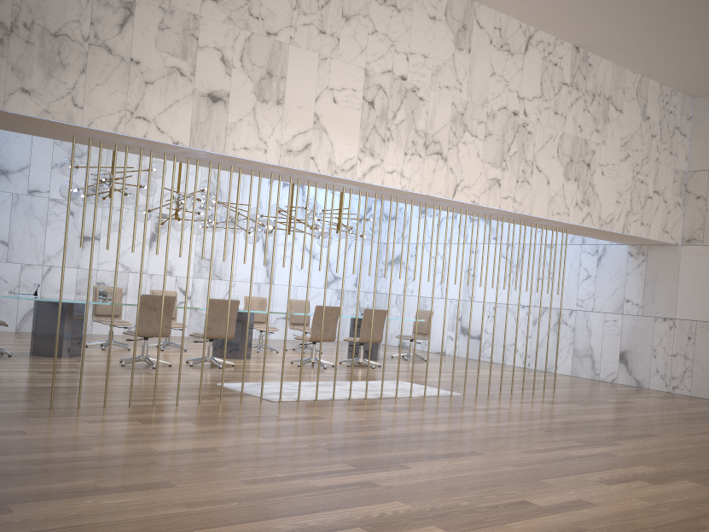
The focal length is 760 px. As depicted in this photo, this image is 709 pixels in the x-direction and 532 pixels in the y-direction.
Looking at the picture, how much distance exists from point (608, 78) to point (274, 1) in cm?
580

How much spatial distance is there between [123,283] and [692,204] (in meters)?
10.6

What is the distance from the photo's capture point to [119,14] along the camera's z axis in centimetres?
679

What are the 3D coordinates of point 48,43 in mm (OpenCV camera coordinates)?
(-2555, -1857, 6430)

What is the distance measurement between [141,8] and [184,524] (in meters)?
4.82

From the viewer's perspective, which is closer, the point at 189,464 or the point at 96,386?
the point at 189,464

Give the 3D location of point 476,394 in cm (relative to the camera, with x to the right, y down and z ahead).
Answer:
(165, 174, 1013)

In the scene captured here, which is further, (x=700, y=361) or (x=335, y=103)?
(x=700, y=361)

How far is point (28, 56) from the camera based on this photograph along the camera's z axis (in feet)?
20.8

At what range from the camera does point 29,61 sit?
6.34 meters

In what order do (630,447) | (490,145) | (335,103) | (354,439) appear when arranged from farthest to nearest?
(490,145), (335,103), (630,447), (354,439)

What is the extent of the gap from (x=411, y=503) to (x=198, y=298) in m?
12.0

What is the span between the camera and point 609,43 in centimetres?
1053

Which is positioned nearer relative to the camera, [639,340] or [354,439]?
[354,439]

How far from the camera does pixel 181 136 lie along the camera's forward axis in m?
7.17

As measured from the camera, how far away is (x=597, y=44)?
1064cm

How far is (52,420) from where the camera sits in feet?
20.7

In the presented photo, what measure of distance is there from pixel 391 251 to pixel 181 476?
46.1 ft

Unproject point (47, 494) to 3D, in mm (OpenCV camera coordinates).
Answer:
(-1728, 1288, 4263)

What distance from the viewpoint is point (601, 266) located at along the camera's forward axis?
1389 centimetres

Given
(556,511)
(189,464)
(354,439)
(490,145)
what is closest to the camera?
(556,511)

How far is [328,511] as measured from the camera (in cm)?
437

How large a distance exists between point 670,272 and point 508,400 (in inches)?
185
